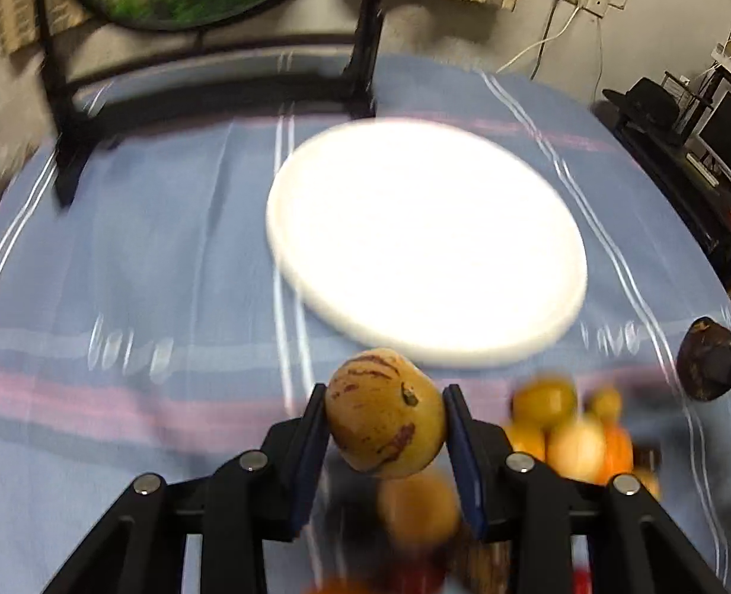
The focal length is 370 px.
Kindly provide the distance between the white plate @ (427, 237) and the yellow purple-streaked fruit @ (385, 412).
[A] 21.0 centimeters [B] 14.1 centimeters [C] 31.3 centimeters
[A] 21.0 centimeters
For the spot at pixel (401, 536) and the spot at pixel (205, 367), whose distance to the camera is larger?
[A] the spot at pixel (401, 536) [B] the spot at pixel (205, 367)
[B] the spot at pixel (205, 367)
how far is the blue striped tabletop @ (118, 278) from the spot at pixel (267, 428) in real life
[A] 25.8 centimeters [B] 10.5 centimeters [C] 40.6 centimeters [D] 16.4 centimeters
[D] 16.4 centimeters
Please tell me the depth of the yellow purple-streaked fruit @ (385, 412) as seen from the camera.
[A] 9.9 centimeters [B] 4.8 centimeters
[A] 9.9 centimeters
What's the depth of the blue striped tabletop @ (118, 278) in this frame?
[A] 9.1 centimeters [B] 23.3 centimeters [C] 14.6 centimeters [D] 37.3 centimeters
[B] 23.3 centimeters
